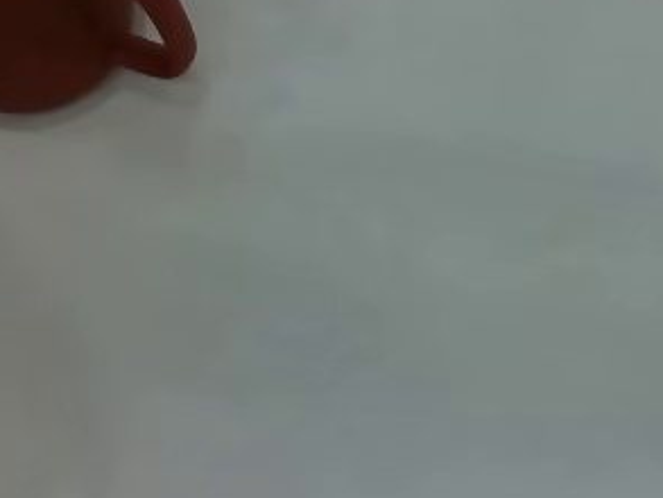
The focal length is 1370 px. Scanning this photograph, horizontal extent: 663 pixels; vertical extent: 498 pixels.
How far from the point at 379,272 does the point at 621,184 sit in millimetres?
105

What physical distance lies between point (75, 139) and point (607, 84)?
0.722ft

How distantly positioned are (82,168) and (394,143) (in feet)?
0.412

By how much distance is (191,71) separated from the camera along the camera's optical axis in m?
0.585

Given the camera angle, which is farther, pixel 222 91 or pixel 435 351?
pixel 222 91

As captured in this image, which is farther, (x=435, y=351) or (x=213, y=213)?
(x=213, y=213)

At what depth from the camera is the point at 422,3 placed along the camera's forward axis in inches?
23.52

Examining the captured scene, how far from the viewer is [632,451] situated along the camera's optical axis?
48.7cm

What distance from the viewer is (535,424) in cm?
49.5

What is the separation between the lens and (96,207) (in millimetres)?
554

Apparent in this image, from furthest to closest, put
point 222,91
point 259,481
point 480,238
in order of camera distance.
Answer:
point 222,91
point 480,238
point 259,481

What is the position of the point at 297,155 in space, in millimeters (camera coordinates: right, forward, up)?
(-14, 561, 38)

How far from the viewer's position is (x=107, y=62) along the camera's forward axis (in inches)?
22.62

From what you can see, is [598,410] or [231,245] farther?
[231,245]

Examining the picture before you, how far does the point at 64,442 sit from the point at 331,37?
206 millimetres

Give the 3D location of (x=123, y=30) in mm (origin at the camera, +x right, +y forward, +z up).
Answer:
(-83, 562, 87)

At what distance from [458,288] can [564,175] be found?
68mm

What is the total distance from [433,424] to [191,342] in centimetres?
9.6

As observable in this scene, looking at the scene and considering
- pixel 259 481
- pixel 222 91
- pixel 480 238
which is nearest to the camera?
pixel 259 481

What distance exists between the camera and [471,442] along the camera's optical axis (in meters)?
0.493

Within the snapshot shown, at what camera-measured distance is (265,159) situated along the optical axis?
56.1cm

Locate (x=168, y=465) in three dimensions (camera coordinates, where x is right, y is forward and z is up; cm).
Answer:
(-5.8, 49.6, -7.7)

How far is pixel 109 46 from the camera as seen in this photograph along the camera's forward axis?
0.567 meters
